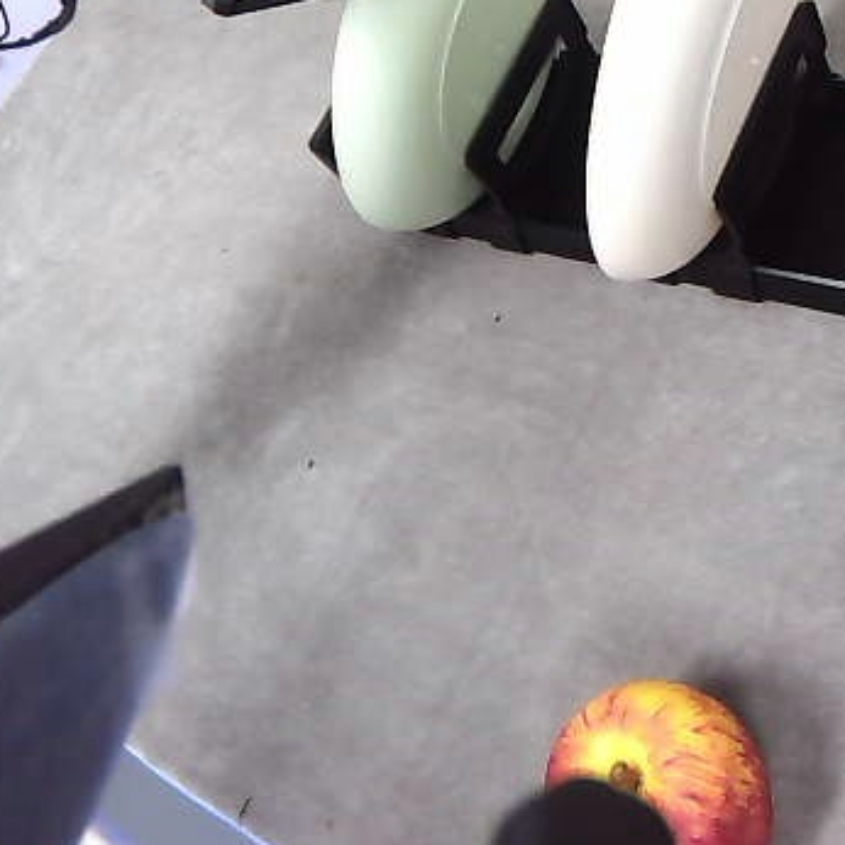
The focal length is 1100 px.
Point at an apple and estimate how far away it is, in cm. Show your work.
Pixel: (655, 738)
Edge pixels: (579, 711), (771, 828)
Size in the image = √((771 - 579)² + (828 - 711)²) = 225 px
Actual size ≈ 7.1 cm
Distance = focal length × actual size / size in the image = 1100 × 7.1 / 225 = 34.7 cm
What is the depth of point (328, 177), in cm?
67.6
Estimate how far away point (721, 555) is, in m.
0.448
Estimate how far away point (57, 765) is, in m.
0.102
